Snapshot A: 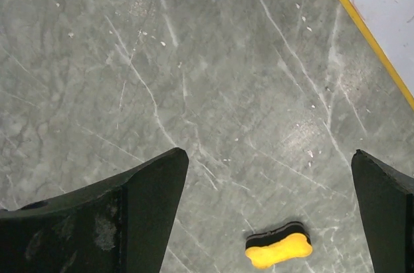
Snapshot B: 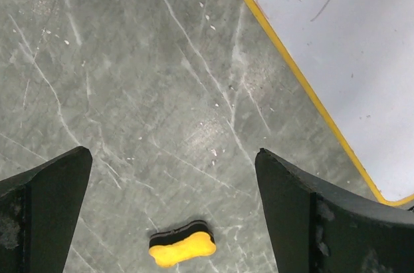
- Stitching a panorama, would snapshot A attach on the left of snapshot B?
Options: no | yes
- yes
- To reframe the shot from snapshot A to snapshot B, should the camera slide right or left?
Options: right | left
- right
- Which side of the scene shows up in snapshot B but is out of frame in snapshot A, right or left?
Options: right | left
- right
